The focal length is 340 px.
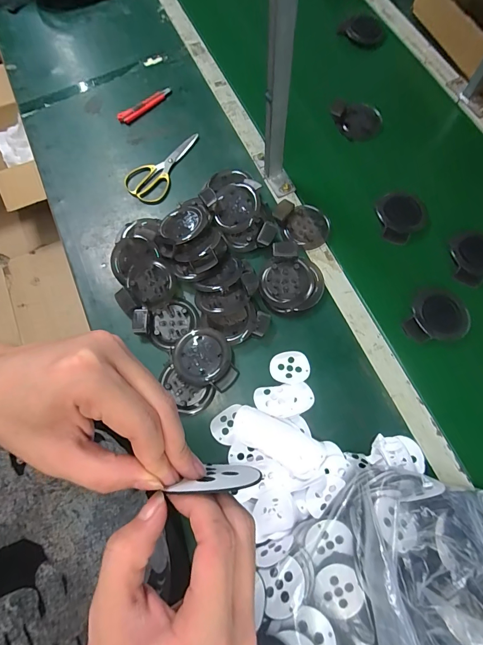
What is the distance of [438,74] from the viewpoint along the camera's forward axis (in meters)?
0.752

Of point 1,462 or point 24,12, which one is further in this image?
point 24,12

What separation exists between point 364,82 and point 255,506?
909mm

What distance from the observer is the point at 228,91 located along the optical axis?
752mm

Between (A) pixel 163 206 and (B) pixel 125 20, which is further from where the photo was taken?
(B) pixel 125 20

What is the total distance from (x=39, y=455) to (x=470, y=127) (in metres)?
0.941

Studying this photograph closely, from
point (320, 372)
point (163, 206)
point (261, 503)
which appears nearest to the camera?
point (261, 503)

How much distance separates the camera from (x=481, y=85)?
679mm

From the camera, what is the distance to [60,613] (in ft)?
0.642

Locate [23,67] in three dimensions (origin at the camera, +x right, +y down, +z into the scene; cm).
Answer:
(-49.6, -58.0, 77.9)

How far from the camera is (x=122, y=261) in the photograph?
595 mm

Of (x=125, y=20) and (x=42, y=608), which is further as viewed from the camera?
(x=125, y=20)

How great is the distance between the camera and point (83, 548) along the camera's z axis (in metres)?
0.228

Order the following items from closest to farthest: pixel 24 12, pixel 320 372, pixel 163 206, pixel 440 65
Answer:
pixel 320 372
pixel 163 206
pixel 440 65
pixel 24 12

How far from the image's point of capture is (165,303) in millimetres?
578

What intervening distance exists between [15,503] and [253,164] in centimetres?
66.0

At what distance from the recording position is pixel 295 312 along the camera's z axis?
0.582 m

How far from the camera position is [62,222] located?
65.4cm

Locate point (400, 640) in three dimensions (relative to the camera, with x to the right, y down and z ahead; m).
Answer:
(0.151, 0.303, 0.329)

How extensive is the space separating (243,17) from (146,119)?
653 mm

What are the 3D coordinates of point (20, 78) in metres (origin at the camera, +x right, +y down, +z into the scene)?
(-0.494, -0.545, 0.764)

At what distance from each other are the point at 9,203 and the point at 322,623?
157.1 centimetres

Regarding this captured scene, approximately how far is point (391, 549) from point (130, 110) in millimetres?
884
